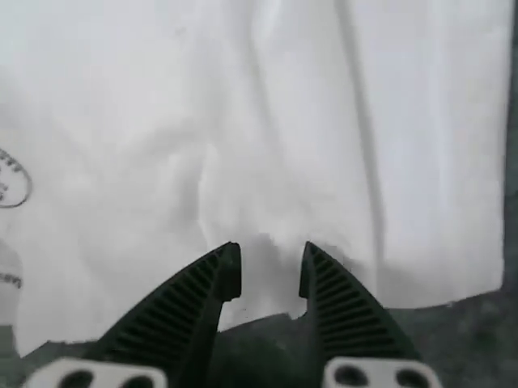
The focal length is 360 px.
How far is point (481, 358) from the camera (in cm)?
14.5
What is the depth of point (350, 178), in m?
0.121
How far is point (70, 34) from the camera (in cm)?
11.6
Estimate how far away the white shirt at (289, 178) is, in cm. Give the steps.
Physical span ≈ 16.8 cm
Edges: (30, 178), (502, 178)
Span in pixels = 502 − 30 = 472 px
Distance = focal length × physical span ÷ span in pixels = 360 × 16.8 ÷ 472 = 12.8 cm
